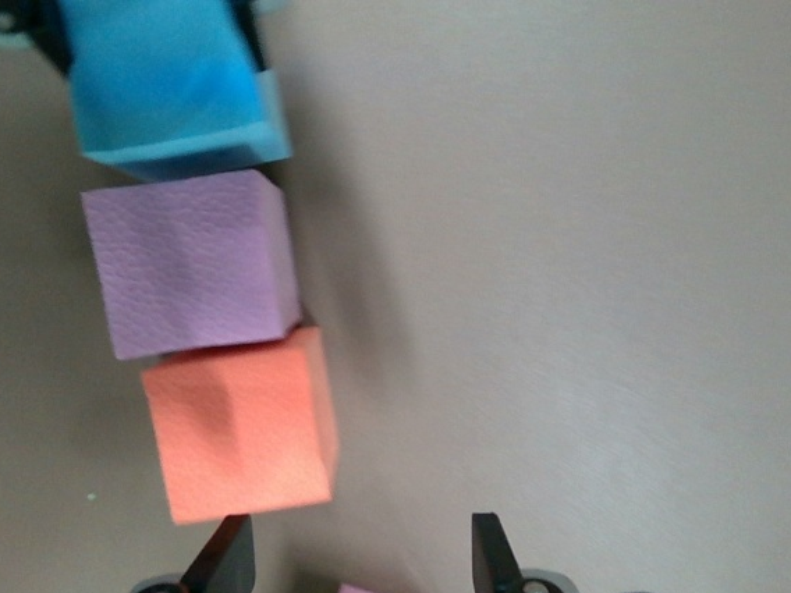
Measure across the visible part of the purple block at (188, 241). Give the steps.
Actual span ≈ 5.8 cm
Endpoints: (181, 182), (203, 347)
Apparent span = √((203 - 181)² + (347 - 182)²) = 166 px
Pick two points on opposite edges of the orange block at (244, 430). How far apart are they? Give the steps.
Actual span ≈ 6.2 cm
Endpoints: (229, 348), (259, 511)
Apparent span = √((259 - 229)² + (511 - 348)²) = 166 px
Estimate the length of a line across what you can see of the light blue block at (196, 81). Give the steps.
Actual span ≈ 6.5 cm
Endpoints: (71, 95), (272, 73)
Apparent span = √((272 - 71)² + (95 - 73)²) = 202 px
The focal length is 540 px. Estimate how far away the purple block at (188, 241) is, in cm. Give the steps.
Depth = focal length · actual span / apparent span = 540 · 5.8 / 166 = 18.9 cm
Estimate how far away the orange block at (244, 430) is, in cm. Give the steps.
Depth = focal length · actual span / apparent span = 540 · 6.2 / 166 = 20.2 cm
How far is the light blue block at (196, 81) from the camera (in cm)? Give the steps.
Depth = focal length · actual span / apparent span = 540 · 6.5 / 202 = 17.4 cm
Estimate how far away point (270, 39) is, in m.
0.236
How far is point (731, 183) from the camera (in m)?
0.237
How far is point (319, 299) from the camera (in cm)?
25.1
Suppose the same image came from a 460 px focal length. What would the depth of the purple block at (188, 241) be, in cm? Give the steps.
Depth = focal length · actual span / apparent span = 460 · 5.8 / 166 = 16.1 cm
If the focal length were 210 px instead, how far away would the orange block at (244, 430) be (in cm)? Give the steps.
Depth = focal length · actual span / apparent span = 210 · 6.2 / 166 = 7.8 cm
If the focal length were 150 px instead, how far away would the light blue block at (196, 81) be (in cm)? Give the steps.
Depth = focal length · actual span / apparent span = 150 · 6.5 / 202 = 4.8 cm
